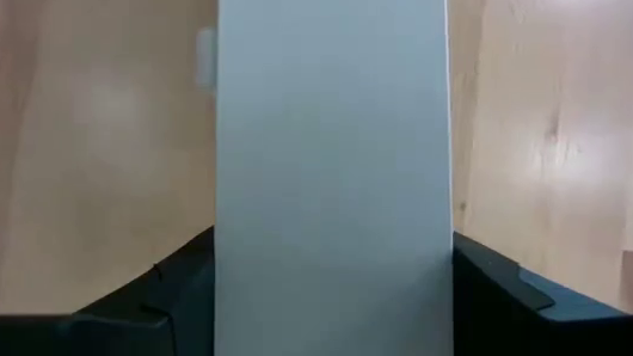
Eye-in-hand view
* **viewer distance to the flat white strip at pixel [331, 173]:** 0.076 metres
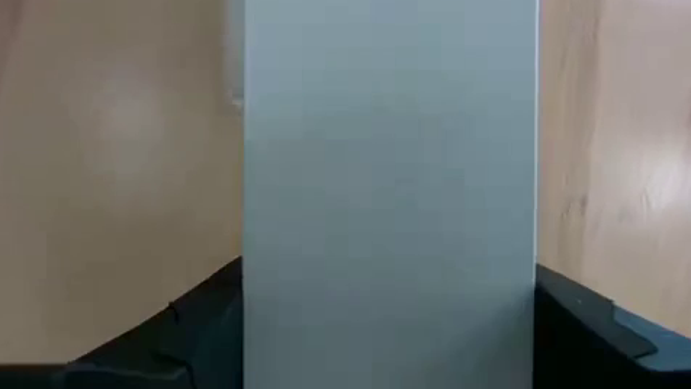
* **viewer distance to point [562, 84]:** 0.146 metres
